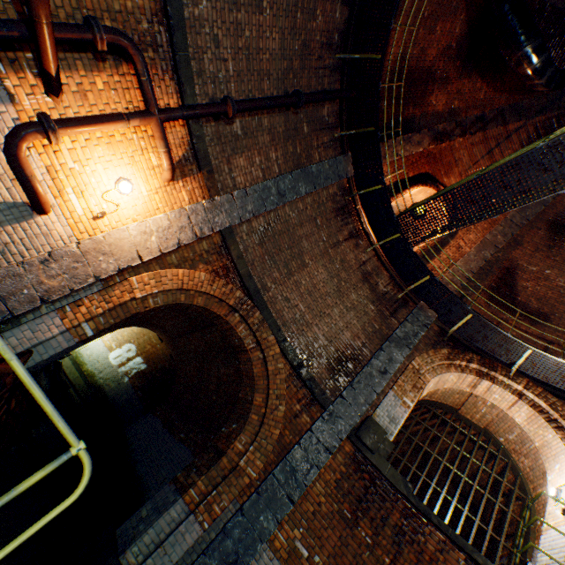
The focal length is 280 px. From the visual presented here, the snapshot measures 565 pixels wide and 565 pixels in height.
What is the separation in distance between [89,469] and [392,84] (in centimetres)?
984

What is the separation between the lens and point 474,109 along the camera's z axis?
10.3 metres

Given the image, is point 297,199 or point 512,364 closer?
point 297,199

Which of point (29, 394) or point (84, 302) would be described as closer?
point (84, 302)

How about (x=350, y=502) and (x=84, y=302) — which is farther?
(x=350, y=502)

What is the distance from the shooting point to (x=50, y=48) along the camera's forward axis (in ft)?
10.8

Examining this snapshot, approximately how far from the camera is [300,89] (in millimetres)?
7016

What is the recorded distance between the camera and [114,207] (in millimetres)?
4891

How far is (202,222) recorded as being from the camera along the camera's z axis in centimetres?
582

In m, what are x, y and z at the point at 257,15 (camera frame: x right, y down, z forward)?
(-0.49, -5.16, 5.46)

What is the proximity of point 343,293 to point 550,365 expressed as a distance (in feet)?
21.2

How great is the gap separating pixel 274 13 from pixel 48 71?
4.47 m

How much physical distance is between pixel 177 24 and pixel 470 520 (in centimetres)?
1911

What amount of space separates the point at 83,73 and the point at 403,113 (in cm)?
955

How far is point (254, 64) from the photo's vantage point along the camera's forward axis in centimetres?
589

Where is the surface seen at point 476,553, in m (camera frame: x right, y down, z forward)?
(3.55, 4.95, 5.17)

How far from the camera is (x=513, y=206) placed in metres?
6.60

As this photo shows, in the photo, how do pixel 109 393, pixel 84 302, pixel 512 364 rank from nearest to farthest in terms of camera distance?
pixel 84 302 → pixel 512 364 → pixel 109 393

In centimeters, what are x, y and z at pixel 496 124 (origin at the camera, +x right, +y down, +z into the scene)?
(791, -582, 1044)

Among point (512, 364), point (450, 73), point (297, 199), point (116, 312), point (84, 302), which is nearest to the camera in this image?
point (84, 302)

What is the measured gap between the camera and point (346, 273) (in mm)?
8688

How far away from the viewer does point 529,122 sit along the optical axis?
34.1ft

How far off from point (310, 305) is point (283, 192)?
9.97 feet
